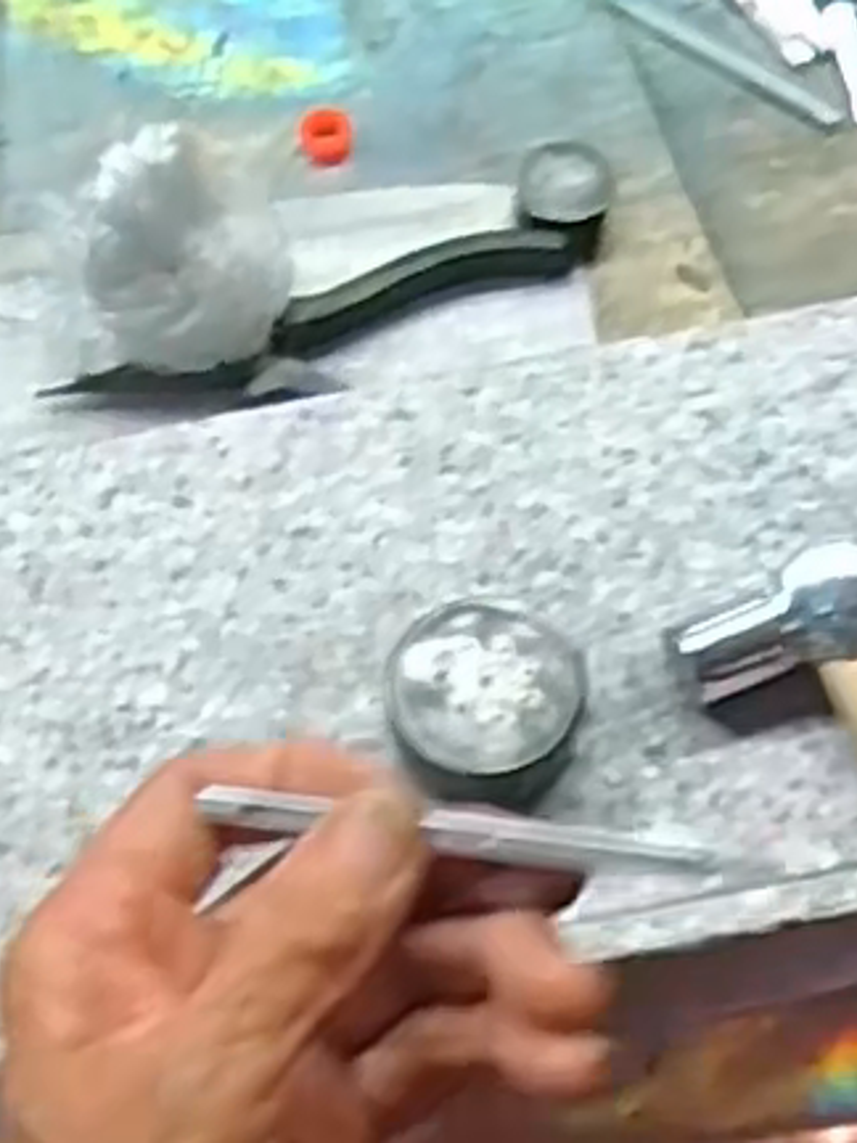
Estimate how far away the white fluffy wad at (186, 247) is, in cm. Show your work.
Endpoints: (185, 122), (185, 373)
Real span ≈ 7.1 cm
Span in the image = 373 - 122 = 251 px
Focal length ≈ 1550 px
Depth = focal length × real span / span in the image = 1550 × 7.1 / 251 = 43.8 cm
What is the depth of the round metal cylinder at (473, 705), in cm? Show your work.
Endpoints: (484, 599), (485, 805)
Real span ≈ 4.1 cm
Span in the image = √((485 - 484)² + (805 - 599)²) = 206 px
Depth = focal length × real span / span in the image = 1550 × 4.1 / 206 = 30.8 cm
